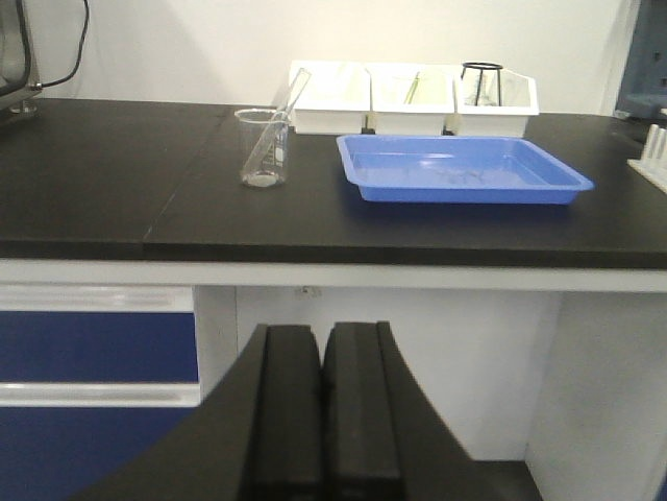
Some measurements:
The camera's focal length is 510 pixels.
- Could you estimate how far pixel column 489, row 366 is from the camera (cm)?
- Looks like 108.9 centimetres.
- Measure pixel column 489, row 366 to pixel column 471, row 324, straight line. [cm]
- It's about 11.8 centimetres.
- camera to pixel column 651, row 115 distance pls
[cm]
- About 112.5 centimetres.
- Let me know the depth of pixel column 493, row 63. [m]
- Pixel column 493, row 63 sits about 1.069 metres away.
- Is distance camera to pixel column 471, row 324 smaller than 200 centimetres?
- yes
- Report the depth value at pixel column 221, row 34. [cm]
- Depth: 115.7 centimetres.
